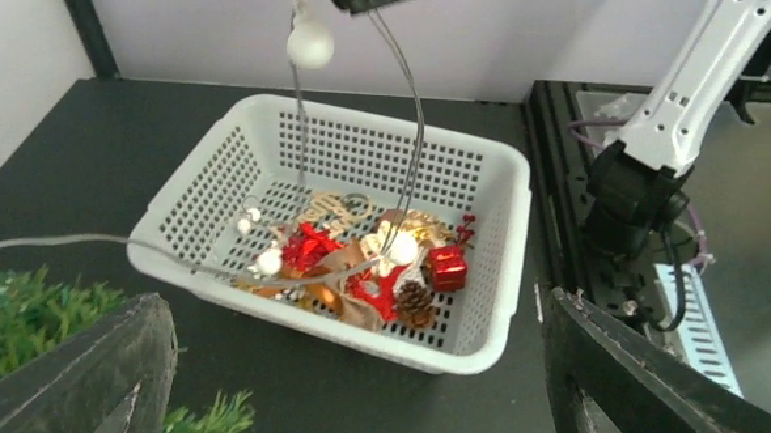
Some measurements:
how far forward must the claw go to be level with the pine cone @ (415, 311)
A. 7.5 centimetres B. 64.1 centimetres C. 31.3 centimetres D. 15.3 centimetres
C. 31.3 centimetres
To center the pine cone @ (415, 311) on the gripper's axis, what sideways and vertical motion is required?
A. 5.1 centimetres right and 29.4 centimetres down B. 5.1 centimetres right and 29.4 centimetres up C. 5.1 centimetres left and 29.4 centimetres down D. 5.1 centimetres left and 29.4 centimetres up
A. 5.1 centimetres right and 29.4 centimetres down
